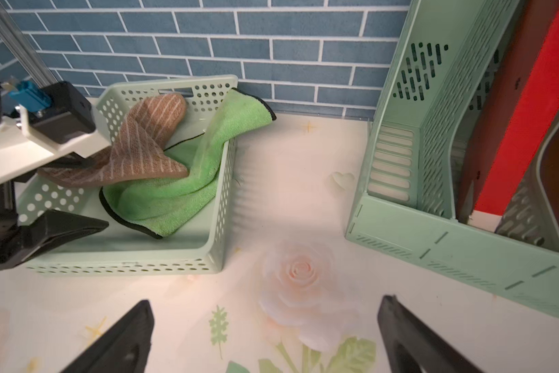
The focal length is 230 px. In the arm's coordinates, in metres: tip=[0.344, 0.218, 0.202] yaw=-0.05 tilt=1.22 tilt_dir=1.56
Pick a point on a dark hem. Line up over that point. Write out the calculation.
Dark hem: at (128, 223)
Spot straight below the gripper: (277, 366)
Error right in the image ≈ -0.204 m
Error up in the image ≈ 0.147 m
Image right, in the arm's axes = (cos(yaw), sin(yaw)) = (cos(-0.05), sin(-0.05)) = (0.999, -0.050)
Image up, in the arm's axes = (-sin(yaw), cos(yaw)) = (0.050, 0.999)
Move = error right * image right + error up * image up = -0.204 * (0.999, -0.050) + 0.147 * (0.050, 0.999) = (-0.196, 0.157) m
Goal = tip + move = (0.344, 0.218) + (-0.196, 0.157) = (0.148, 0.375) m
Length of the move = sqrt((-0.196)^2 + 0.157^2) = 0.251 m
Lined up before moving (within 0.02 m)? 0.251 >= 0.02, so no
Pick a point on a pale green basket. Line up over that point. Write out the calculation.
Pale green basket: at (127, 265)
Spot straight below the gripper: (277, 366)
Error right in the image ≈ -0.163 m
Error up in the image ≈ 0.079 m
Image right, in the arm's axes = (cos(yaw), sin(yaw)) = (cos(-0.05), sin(-0.05)) = (0.999, -0.050)
Image up, in the arm's axes = (-sin(yaw), cos(yaw)) = (0.050, 0.999)
Move = error right * image right + error up * image up = -0.163 * (0.999, -0.050) + 0.079 * (0.050, 0.999) = (-0.159, 0.087) m
Goal = tip + move = (0.344, 0.218) + (-0.159, 0.087) = (0.185, 0.305) m
Length of the move = sqrt((-0.159)^2 + 0.087^2) = 0.181 m
Lined up before moving (within 0.02 m)? 0.181 >= 0.02, so no
